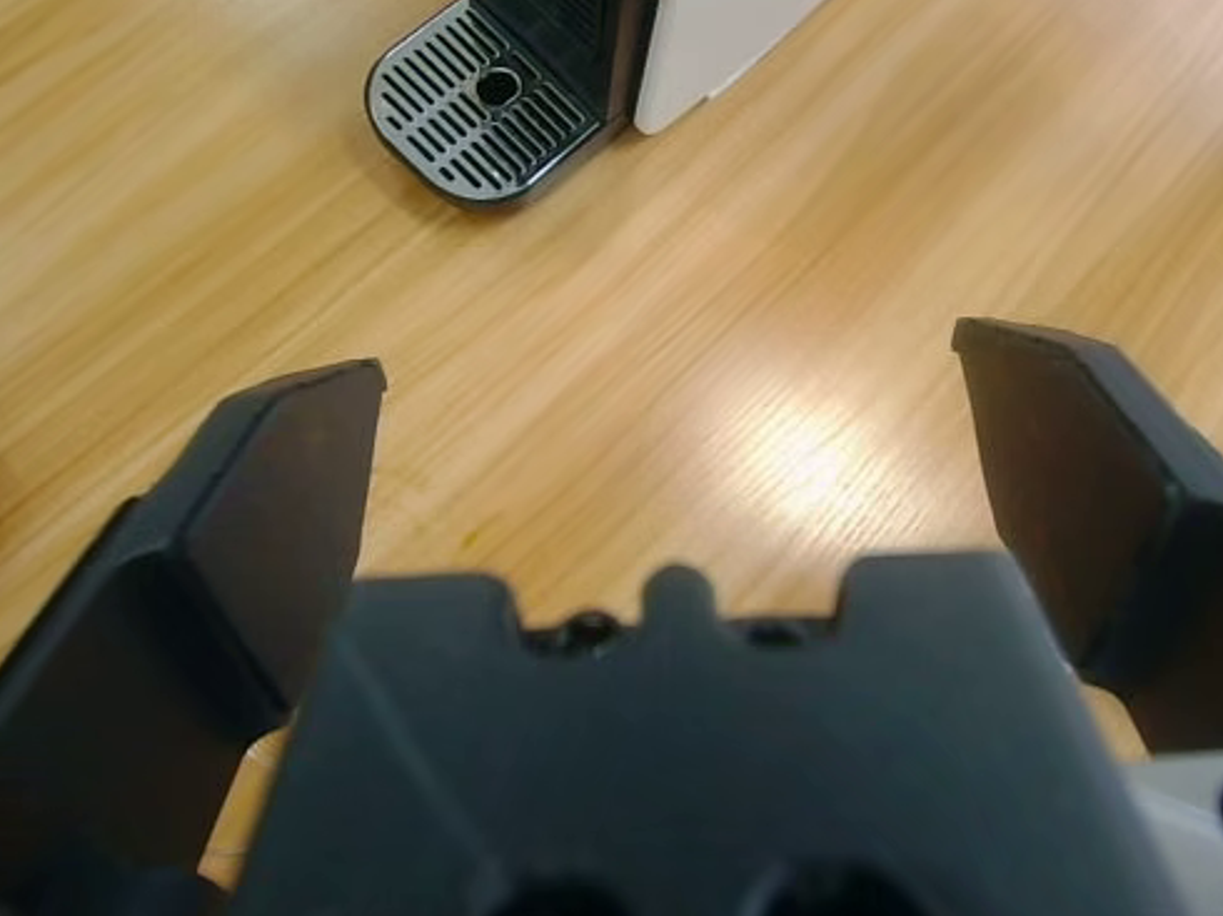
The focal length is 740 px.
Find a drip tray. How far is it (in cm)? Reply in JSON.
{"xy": [462, 103], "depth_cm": 31.2}
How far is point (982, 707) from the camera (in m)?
0.047
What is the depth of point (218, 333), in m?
0.300
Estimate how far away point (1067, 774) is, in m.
0.043
